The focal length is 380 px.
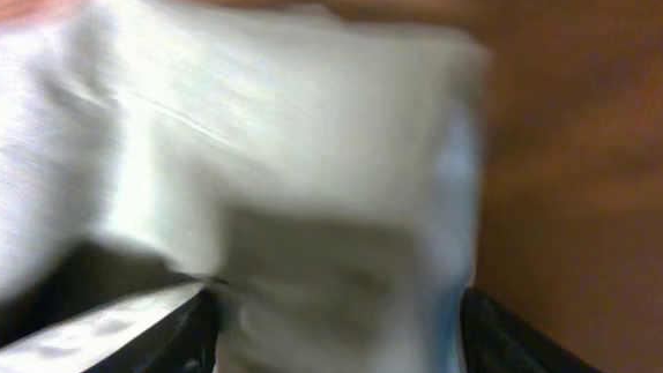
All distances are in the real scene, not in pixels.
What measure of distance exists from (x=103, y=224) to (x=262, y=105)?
0.065m

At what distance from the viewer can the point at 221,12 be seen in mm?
120

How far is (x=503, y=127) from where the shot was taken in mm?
97

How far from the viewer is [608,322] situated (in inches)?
3.45

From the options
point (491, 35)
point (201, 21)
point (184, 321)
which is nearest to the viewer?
point (184, 321)

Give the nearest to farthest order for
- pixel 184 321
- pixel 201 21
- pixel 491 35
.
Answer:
pixel 184 321 < pixel 491 35 < pixel 201 21

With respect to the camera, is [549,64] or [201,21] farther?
[201,21]

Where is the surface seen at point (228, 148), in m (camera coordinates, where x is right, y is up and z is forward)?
(-0.031, 0.012, 0.114)

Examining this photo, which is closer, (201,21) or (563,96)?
(563,96)

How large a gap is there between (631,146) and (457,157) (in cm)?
4.1

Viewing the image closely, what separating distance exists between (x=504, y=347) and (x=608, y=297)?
0.036 meters

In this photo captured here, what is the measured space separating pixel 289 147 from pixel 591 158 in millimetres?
79

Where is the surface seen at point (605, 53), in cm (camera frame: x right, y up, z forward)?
(6.9, 3.4, 9.3)

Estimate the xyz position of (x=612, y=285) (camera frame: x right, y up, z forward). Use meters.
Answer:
(0.067, -0.024, 0.088)

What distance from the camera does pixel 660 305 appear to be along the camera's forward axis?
3.36 inches

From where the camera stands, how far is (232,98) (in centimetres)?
11.6

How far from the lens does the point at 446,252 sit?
98 millimetres

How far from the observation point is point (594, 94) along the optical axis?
0.092 m

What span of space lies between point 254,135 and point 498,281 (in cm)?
7.8

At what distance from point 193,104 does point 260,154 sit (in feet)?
0.094

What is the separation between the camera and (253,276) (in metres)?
0.108

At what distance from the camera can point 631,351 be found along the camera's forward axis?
86 mm
